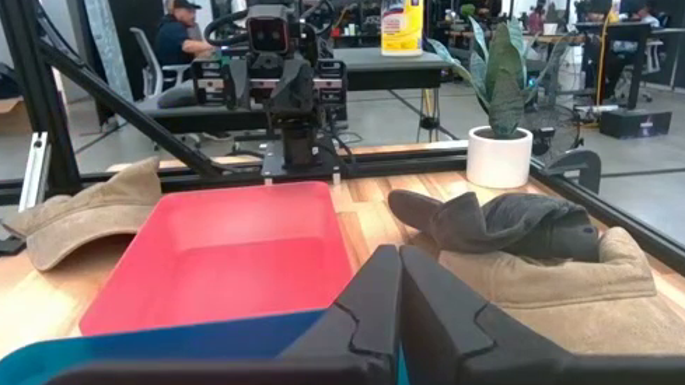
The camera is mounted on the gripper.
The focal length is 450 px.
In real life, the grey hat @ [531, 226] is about 20 cm long.
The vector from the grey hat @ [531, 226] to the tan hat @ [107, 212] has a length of 47 cm.
